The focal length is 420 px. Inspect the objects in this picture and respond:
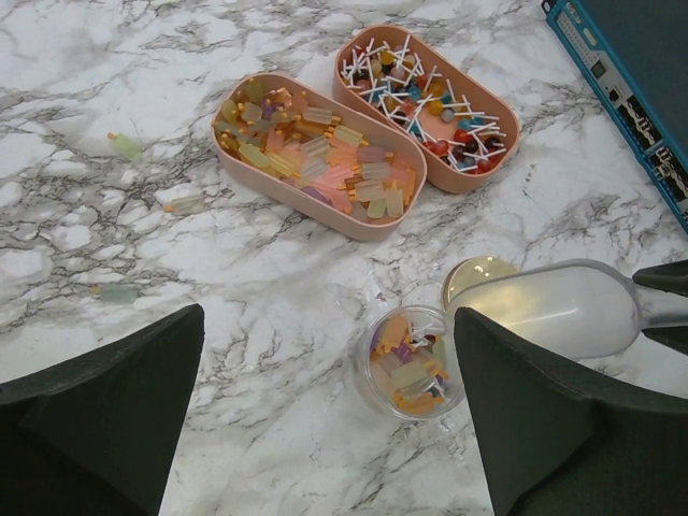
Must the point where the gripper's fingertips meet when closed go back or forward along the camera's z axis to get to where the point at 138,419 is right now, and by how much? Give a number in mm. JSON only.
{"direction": "back", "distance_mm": 47}

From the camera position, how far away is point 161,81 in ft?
1.364

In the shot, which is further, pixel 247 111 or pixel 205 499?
pixel 247 111

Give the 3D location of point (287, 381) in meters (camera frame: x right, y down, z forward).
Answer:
(-0.049, 0.097, 0.347)

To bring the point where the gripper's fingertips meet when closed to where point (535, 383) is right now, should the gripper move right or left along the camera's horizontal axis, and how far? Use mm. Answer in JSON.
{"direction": "right", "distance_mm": 46}

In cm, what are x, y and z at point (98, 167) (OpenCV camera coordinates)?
(-22.6, -8.7, 37.9)

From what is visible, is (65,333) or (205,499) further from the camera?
(65,333)

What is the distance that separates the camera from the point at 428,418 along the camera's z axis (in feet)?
1.051

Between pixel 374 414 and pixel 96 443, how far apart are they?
28.7 cm

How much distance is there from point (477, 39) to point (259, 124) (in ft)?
0.971

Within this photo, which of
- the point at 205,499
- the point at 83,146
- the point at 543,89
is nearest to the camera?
the point at 205,499

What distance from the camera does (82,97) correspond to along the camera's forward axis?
39.8 cm

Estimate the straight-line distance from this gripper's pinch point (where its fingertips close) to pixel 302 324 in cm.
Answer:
21.9

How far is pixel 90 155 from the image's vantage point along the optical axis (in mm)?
381

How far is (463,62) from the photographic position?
18.91 inches

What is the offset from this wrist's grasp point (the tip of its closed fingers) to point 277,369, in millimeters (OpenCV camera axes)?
(-51, 69, 199)

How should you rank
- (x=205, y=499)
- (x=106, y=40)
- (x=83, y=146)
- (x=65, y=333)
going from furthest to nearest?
1. (x=106, y=40)
2. (x=83, y=146)
3. (x=65, y=333)
4. (x=205, y=499)

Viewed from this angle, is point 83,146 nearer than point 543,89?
Yes

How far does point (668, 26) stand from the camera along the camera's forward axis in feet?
1.582

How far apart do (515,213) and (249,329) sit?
11.20 inches

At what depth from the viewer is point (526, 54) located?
19.66 inches

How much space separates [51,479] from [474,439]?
342 mm

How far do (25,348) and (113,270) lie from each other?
86 millimetres

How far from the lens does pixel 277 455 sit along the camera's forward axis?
0.329m

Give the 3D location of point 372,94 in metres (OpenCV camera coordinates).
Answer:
(0.025, -0.167, 0.414)

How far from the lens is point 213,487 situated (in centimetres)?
31.5

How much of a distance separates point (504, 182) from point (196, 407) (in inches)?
14.26
